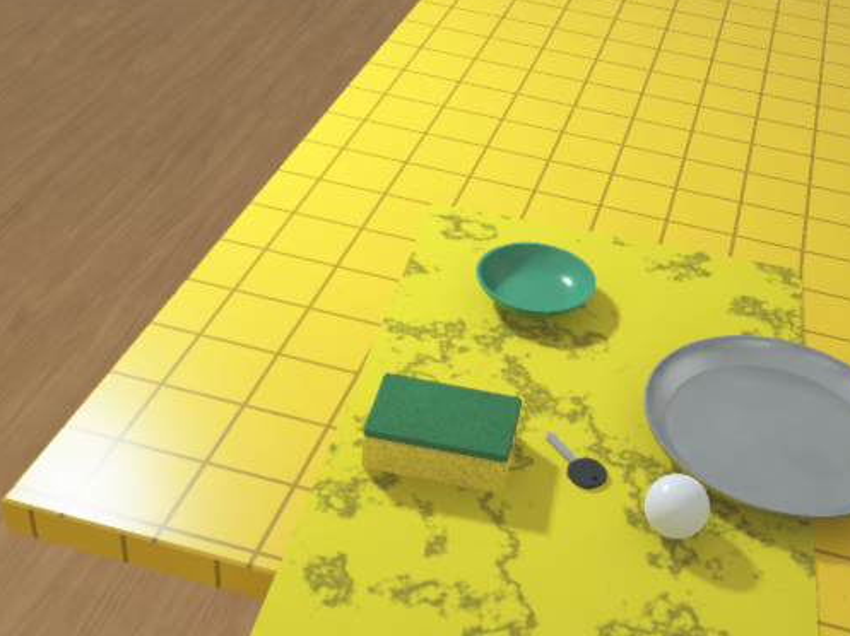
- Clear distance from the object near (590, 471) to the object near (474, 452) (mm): 20 mm
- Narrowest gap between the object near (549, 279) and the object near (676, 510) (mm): 184 mm
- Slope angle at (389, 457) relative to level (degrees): 90°
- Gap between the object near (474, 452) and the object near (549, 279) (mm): 114 mm
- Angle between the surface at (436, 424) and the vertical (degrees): 90°
